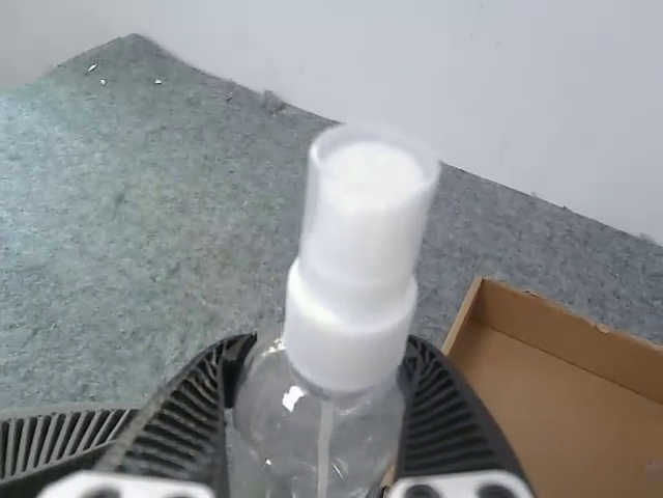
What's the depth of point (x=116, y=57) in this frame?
69.7 centimetres, roughly.
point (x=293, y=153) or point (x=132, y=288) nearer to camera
Pretty sure it's point (x=132, y=288).
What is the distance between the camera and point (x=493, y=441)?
The camera is 8.5 centimetres from point (x=493, y=441).
